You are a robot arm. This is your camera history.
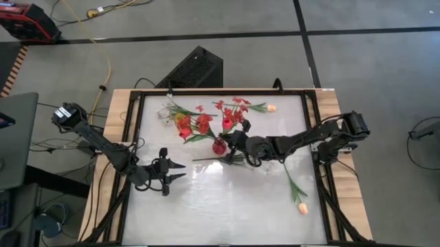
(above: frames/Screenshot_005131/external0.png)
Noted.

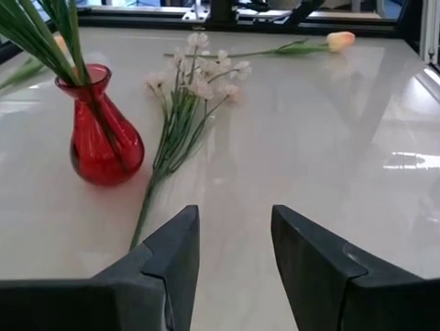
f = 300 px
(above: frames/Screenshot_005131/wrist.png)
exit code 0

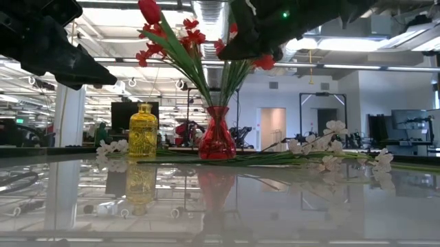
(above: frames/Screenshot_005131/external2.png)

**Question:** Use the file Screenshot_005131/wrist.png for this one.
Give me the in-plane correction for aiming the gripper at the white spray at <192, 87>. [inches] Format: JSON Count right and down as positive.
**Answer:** {"right_in": -1.2, "down_in": -0.9}

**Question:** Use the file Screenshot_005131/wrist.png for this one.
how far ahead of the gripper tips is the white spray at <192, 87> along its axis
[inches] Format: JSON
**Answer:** {"result_in": 11.3}

